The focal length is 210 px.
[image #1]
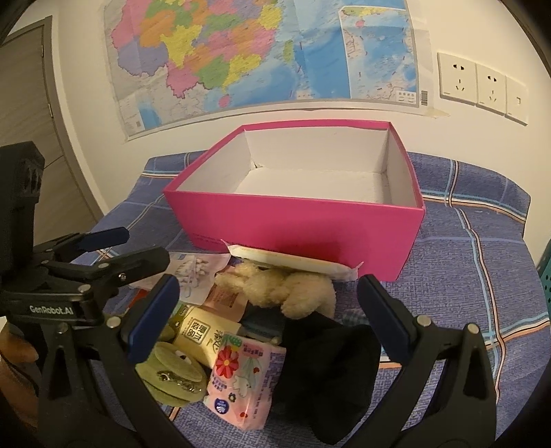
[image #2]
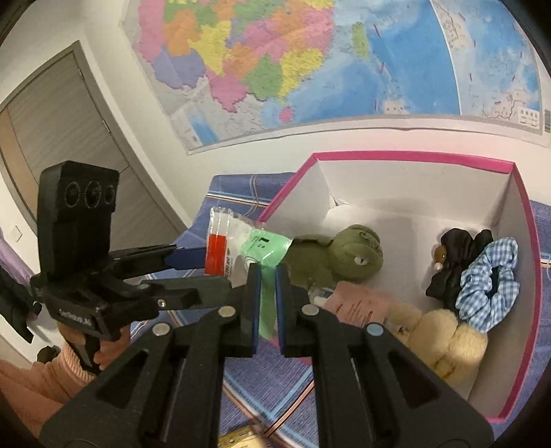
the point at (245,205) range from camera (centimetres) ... 52.6
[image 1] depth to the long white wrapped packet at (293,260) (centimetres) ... 17.9
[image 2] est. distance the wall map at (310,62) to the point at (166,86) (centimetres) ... 49.6
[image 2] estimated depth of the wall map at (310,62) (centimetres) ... 23.3
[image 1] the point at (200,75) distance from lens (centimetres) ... 40.5
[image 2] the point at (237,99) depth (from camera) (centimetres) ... 37.9
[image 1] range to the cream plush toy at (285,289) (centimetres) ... 16.6
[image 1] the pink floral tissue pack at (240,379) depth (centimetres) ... 12.0
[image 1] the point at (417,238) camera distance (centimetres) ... 23.8
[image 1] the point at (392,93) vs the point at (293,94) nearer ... point at (392,93)
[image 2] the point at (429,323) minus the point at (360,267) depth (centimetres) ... -8.3
